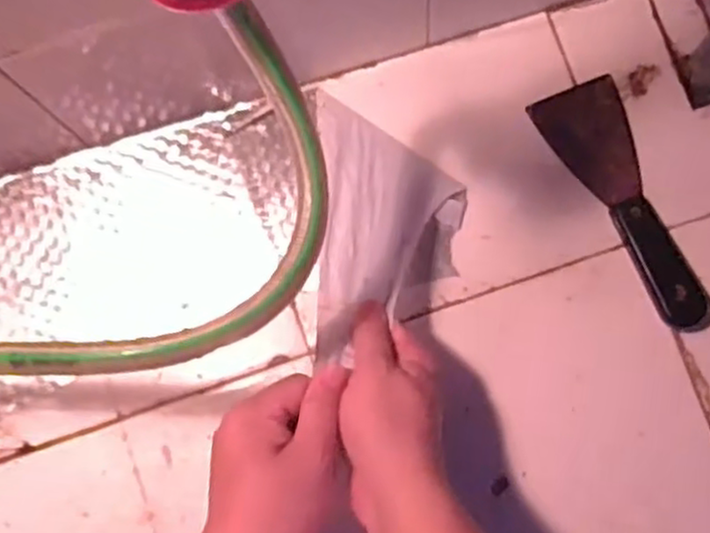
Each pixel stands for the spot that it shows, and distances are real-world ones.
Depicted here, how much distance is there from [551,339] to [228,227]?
24.2 centimetres

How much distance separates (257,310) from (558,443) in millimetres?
246

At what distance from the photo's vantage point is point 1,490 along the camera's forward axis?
0.49 meters

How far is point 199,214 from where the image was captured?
52.4 centimetres

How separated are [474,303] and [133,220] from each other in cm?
24.8

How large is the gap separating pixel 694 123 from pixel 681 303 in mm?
143

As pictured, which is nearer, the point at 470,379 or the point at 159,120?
the point at 470,379

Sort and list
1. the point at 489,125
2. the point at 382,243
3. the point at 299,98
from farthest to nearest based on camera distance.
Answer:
1. the point at 489,125
2. the point at 382,243
3. the point at 299,98

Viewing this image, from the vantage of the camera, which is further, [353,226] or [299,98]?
[353,226]

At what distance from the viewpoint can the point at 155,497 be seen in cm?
48.5

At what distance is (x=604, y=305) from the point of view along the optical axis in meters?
0.48

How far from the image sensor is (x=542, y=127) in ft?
1.69

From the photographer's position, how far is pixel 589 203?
0.50 m

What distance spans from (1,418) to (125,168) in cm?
18.8

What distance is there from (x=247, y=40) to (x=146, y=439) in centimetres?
28.3

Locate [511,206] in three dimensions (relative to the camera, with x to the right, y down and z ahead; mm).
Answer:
(118, -43, 509)

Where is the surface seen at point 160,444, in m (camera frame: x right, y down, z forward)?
(-0.127, 0.122, 0.491)

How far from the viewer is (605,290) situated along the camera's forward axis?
480mm

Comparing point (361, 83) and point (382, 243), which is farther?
point (361, 83)

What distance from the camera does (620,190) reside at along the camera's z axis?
19.52 inches

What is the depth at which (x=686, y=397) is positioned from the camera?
46.5 cm

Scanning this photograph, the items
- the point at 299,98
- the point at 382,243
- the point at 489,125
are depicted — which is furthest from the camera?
the point at 489,125

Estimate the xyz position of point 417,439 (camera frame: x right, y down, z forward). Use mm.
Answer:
(35, 93, 368)
